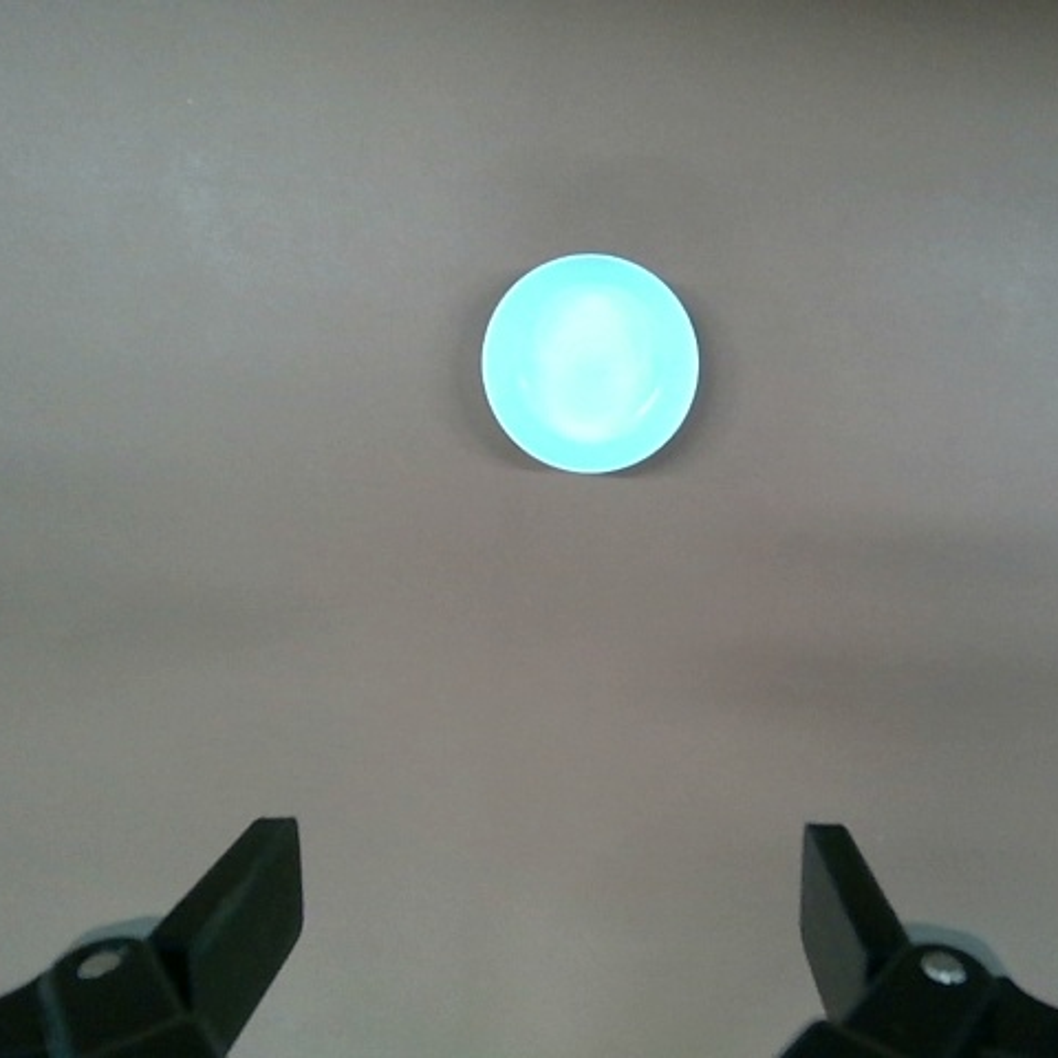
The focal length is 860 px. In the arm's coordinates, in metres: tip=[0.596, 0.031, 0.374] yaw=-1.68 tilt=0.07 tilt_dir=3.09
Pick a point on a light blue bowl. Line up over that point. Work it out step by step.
Light blue bowl: at (589, 342)
Where the gripper would land: (590, 516)
Error right in the picture ≈ 0.001 m
Error up in the picture ≈ 0.106 m
Picture right, in the arm's axes = (cos(yaw), sin(yaw)) = (cos(-1.68), sin(-1.68)) = (-0.109, -0.994)
Picture up, in the arm's axes = (-sin(yaw), cos(yaw)) = (0.994, -0.109)
Move = error right * picture right + error up * picture up = 0.001 * (-0.109, -0.994) + 0.106 * (0.994, -0.109) = (0.105, -0.013) m
Target = tip + move = (0.596, 0.031) + (0.105, -0.013) = (0.701, 0.018) m
Distance to move = sqrt(0.105^2 + (-0.013)^2) = 0.106 m
Lined up before the move (within 0.02 m)? 0.106 >= 0.02, so no
